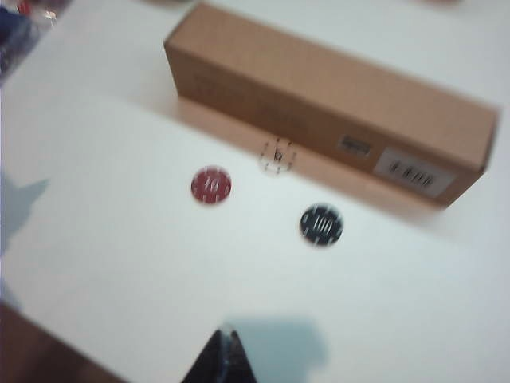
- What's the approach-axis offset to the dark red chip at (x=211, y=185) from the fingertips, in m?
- 0.235 m
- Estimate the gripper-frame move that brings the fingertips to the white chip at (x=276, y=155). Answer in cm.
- 2.1 cm right, 7.7 cm down, 26.1 cm forward
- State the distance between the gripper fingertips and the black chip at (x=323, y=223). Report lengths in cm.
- 24.4 cm
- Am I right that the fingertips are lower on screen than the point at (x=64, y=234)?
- yep
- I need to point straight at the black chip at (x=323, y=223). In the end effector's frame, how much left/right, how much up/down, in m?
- 0.063 m right, 0.117 m down
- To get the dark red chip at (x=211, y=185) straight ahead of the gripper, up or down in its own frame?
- down
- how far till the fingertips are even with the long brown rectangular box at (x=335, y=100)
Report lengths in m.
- 0.234 m
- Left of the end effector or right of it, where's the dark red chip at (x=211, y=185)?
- left
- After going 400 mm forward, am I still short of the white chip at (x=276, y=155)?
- nope
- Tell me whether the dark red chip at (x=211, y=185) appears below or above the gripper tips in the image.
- above
